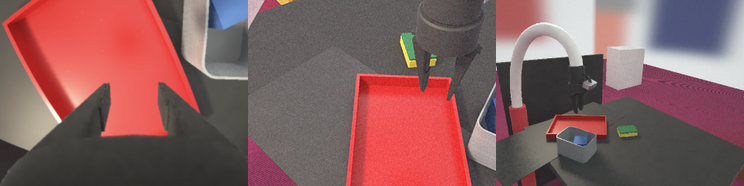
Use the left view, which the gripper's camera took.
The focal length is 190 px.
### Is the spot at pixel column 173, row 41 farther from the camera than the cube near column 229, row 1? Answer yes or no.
yes

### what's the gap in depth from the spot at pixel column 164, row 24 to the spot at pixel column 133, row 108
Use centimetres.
approximately 4.3 cm

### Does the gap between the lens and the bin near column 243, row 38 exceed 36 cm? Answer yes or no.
no

